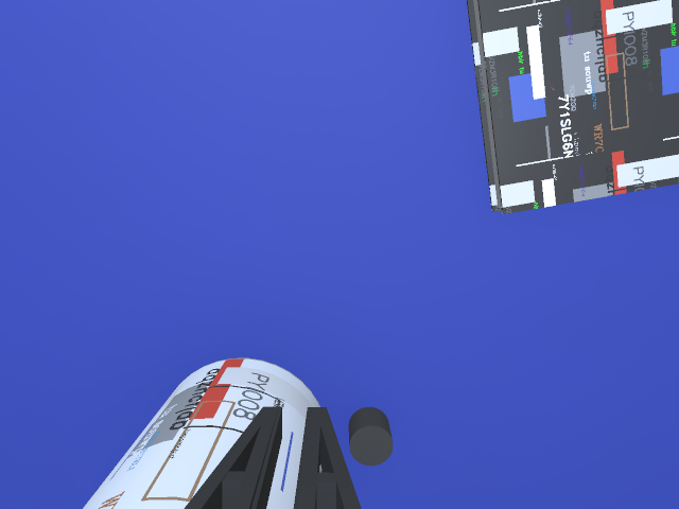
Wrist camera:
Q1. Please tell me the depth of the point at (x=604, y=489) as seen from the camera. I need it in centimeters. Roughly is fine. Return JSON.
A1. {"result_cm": 19}

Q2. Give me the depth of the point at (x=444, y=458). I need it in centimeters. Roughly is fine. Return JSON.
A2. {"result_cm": 18}

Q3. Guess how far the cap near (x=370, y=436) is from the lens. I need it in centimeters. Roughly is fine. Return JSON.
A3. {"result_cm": 17}

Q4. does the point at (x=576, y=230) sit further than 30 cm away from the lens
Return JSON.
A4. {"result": false}

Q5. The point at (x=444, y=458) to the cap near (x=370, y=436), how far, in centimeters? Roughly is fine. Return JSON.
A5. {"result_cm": 4}

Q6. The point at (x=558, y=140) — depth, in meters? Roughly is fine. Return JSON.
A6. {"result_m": 0.15}

